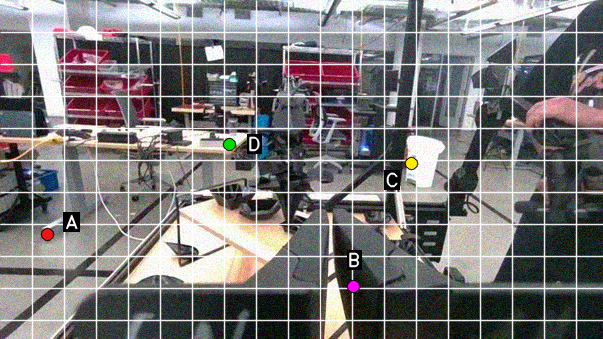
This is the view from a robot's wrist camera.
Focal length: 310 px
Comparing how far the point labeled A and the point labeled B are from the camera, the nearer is the point labeled B.
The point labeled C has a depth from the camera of 11.7 feet.
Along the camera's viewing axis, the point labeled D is 7.3 feet out.
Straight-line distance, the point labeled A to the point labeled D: 5.4 feet.
